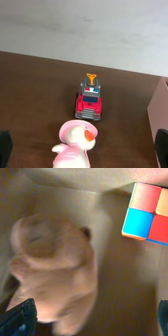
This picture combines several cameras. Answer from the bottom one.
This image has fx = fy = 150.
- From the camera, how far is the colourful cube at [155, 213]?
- about 14 centimeters
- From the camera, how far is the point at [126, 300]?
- about 20 centimeters
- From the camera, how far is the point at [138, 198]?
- about 14 centimeters
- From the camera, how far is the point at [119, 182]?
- about 15 centimeters
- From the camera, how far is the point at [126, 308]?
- about 20 centimeters
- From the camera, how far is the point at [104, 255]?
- about 20 centimeters
